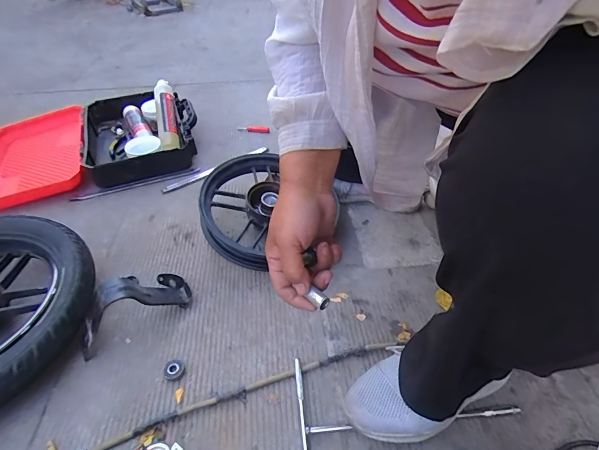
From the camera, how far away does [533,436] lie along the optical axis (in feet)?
1.426

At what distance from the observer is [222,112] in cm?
116.2

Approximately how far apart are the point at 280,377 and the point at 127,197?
0.567 m

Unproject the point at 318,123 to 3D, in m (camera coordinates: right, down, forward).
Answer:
(0.020, -0.108, 0.369)

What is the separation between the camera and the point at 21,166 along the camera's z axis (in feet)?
2.926

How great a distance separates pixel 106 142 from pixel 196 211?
47.9cm

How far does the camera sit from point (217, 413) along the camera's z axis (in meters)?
0.461

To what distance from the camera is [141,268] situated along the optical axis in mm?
646

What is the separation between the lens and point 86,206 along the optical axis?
0.789 meters

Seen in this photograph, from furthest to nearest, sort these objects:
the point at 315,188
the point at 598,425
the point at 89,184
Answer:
the point at 89,184 > the point at 598,425 > the point at 315,188

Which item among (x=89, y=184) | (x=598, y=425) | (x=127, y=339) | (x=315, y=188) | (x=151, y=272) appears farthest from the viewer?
(x=89, y=184)

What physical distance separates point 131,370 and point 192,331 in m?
0.098

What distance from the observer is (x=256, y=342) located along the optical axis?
1.752 ft

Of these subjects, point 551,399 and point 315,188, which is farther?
point 551,399

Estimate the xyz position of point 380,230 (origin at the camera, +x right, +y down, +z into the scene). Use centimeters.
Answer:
(16.4, 1.0, 70.3)

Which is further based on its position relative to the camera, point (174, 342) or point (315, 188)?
point (174, 342)

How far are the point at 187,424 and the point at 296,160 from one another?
367 mm

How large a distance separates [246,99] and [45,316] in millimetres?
974

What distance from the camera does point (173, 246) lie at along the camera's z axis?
2.267 ft

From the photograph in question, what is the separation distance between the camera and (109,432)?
44.5cm

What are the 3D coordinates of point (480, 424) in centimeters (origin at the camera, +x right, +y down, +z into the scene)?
(23.5, 25.7, 44.9)

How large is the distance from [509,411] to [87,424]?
21.79 inches

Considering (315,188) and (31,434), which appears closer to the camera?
(315,188)
